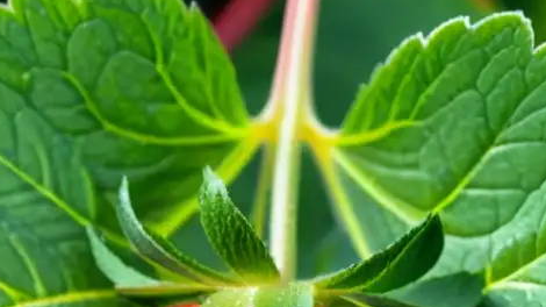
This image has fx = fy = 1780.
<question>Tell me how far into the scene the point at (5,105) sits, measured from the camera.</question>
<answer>0.195 meters</answer>
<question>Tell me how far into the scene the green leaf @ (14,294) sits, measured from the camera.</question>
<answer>0.194 meters</answer>
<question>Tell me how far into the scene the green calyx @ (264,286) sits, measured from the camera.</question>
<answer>0.181 meters</answer>
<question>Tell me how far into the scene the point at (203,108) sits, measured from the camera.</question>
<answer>0.206 meters</answer>
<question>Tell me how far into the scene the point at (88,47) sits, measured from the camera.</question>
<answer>0.196 meters</answer>
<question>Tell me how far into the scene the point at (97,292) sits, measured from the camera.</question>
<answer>0.197 meters</answer>
